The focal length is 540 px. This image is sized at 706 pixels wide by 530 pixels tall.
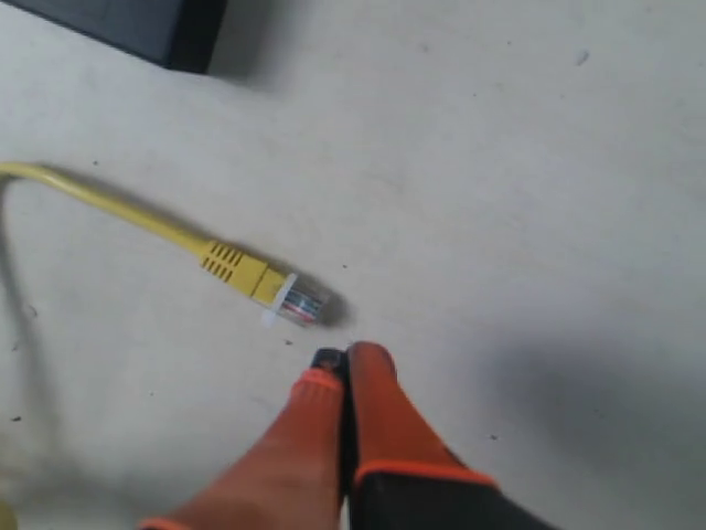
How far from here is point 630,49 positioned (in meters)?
0.14

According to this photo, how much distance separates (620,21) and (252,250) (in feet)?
0.39

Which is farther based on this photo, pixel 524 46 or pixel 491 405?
pixel 491 405

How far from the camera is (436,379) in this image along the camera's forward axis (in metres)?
0.17

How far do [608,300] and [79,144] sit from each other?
0.539 ft

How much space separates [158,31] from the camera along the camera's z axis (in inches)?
5.29

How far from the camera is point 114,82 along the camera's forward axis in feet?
0.54

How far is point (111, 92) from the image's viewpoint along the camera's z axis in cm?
16.4

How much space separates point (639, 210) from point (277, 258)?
104mm

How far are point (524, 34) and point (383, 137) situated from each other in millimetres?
46

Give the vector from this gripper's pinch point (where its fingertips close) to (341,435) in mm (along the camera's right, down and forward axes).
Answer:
(-1, -2, -35)

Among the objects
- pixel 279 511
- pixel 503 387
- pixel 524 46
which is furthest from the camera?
pixel 503 387

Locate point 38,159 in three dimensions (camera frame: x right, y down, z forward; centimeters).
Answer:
(-9.8, -2.6, 17.2)

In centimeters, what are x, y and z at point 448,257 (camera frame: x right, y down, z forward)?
(2.9, 0.5, 16.1)

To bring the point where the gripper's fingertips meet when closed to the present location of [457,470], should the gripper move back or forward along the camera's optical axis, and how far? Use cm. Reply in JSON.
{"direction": "back", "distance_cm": 4.8}

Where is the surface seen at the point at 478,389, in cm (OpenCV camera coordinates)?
(3.9, 4.6, 16.8)

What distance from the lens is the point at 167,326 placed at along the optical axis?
178 millimetres

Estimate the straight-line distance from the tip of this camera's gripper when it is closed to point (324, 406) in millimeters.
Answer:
32

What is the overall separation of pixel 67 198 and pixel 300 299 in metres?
0.08

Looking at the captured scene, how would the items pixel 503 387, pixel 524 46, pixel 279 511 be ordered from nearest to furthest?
pixel 279 511
pixel 524 46
pixel 503 387

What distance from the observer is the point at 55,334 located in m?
0.18

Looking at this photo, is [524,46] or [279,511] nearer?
[279,511]

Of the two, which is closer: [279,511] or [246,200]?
[279,511]

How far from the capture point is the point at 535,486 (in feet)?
0.56

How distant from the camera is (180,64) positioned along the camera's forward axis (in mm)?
143

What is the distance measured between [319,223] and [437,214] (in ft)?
0.12

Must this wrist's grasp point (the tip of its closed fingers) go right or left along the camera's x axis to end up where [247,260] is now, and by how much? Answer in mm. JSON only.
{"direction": "left", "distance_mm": 31}
